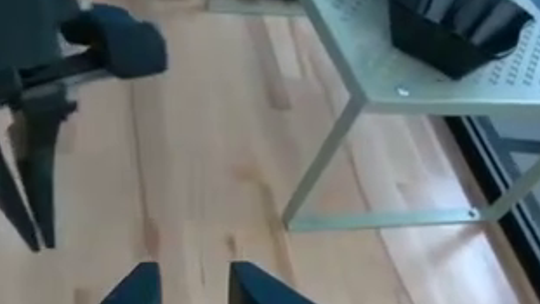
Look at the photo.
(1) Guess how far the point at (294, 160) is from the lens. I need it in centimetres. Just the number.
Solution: 55.3
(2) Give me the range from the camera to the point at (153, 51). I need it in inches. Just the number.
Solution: 11.7
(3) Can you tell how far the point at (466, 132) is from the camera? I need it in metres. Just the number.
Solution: 0.655
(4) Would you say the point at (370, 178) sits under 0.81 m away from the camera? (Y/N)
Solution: Y
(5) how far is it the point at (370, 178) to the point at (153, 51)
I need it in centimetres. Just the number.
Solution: 32.7
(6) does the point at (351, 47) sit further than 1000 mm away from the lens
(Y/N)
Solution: N
